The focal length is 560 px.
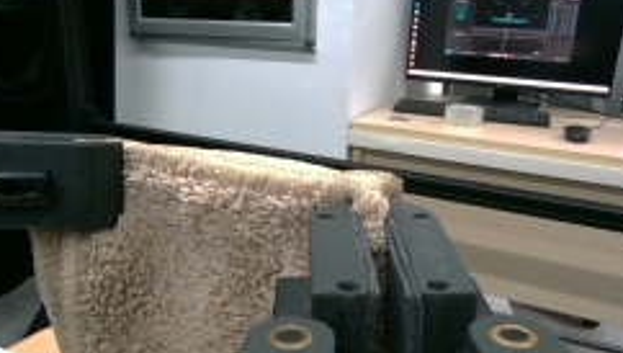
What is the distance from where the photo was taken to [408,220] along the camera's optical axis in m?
0.098

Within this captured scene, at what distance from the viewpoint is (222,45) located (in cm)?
162.4

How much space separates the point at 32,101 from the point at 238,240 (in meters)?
1.698

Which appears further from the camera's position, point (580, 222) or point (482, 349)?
point (580, 222)

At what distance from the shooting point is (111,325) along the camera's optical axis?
162mm

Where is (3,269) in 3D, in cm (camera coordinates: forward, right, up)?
(186.6, -103.0, -31.2)

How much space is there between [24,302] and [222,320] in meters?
2.079

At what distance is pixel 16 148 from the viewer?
0.489ft

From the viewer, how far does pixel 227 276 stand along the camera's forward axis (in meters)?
0.137

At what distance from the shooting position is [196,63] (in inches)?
66.11

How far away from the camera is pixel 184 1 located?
1.645 metres

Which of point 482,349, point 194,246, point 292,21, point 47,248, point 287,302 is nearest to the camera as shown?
point 482,349

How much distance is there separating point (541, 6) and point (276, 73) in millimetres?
767

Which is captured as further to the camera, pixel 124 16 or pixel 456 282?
pixel 124 16

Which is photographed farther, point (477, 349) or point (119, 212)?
point (119, 212)

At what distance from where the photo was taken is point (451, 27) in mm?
1734

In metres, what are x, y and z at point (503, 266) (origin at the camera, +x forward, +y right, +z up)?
(1.437, 0.499, -0.235)

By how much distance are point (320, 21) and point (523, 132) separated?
59.4cm

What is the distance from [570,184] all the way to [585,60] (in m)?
0.485

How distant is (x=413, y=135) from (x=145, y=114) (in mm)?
887

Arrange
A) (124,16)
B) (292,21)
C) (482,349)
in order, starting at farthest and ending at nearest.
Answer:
(124,16) > (292,21) > (482,349)

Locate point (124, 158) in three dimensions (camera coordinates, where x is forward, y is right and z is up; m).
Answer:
(0.160, -0.053, 0.005)

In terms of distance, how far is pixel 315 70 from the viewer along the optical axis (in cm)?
150.9
